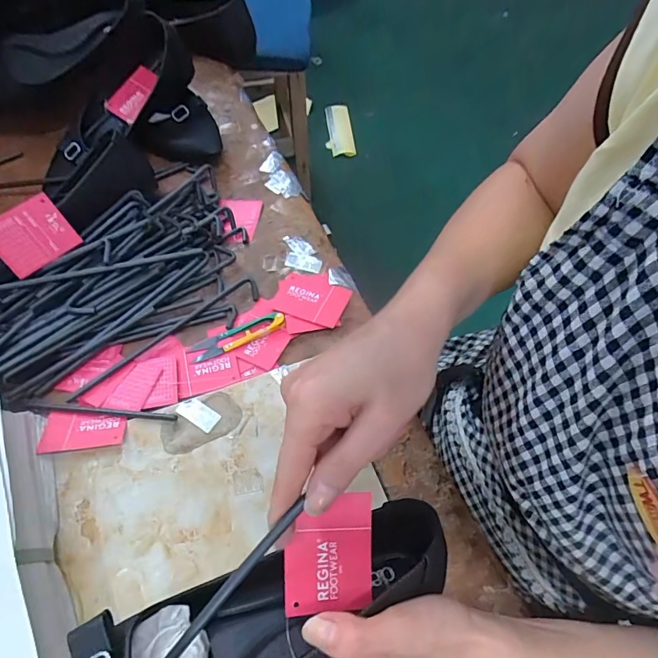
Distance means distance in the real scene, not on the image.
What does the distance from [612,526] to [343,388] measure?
0.622 feet

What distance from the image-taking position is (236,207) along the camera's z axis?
1.871 feet

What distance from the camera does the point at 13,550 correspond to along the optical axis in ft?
0.992

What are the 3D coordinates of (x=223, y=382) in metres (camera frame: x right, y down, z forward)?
(-0.103, 0.055, 0.434)

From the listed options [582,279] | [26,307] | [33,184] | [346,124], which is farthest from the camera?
[346,124]

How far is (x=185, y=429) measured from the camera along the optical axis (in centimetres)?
40.2

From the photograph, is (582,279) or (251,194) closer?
(582,279)

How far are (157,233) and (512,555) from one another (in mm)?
474

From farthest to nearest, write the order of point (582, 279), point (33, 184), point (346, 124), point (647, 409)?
point (346, 124)
point (33, 184)
point (582, 279)
point (647, 409)

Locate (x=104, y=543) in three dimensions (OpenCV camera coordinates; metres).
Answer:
(-0.187, 0.179, 0.352)

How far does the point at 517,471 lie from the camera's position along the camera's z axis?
0.948ft

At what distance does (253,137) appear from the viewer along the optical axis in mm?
641

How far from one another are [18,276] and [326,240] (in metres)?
0.322

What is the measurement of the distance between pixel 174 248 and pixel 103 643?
0.381 m

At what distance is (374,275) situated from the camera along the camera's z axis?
2041 millimetres

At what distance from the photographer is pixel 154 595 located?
0.333 m

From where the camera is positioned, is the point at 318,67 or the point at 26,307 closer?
the point at 26,307

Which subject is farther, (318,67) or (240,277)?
(318,67)

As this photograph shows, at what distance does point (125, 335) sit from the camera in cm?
45.8

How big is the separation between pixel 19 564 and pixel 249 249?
1.201ft

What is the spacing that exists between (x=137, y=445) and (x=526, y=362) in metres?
0.328

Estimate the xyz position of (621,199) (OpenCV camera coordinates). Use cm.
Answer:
(13.2, -5.7, 21.2)

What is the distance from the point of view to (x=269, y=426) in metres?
0.407
